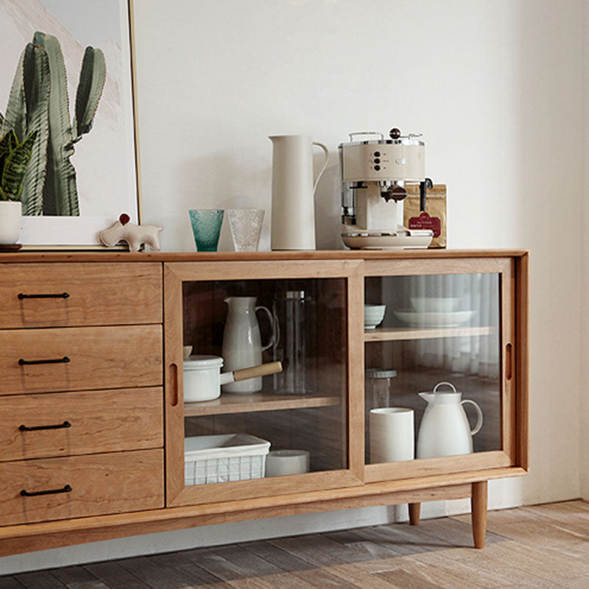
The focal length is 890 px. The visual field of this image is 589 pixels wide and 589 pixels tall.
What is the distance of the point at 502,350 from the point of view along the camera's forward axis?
2533 millimetres

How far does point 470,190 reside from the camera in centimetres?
296

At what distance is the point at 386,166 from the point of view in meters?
2.48

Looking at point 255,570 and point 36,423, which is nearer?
point 36,423

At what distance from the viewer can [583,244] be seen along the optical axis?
10.3ft

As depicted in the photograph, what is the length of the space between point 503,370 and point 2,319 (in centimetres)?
137

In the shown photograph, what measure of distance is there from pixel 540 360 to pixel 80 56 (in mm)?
1810

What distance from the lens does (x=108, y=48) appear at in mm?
2400

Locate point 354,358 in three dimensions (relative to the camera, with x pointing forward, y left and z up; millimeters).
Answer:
(2330, -157, -169)

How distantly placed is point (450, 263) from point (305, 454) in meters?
0.66

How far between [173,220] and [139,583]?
99cm

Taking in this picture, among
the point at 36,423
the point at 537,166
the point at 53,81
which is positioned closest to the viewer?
the point at 36,423

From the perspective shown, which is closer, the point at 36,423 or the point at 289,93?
the point at 36,423

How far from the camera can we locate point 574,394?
3.16 m

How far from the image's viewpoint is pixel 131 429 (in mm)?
2078

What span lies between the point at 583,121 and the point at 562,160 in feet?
0.53

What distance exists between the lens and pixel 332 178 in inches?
108

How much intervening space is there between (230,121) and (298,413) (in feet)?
2.92

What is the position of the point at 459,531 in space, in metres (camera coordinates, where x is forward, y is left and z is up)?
(2.79, -0.52, -0.74)

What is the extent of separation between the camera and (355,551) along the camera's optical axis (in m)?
2.59

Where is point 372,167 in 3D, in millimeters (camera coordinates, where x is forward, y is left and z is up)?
(2479, -216, 354)

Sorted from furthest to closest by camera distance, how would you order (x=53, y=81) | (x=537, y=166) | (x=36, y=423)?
(x=537, y=166), (x=53, y=81), (x=36, y=423)

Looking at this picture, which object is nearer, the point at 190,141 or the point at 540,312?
the point at 190,141
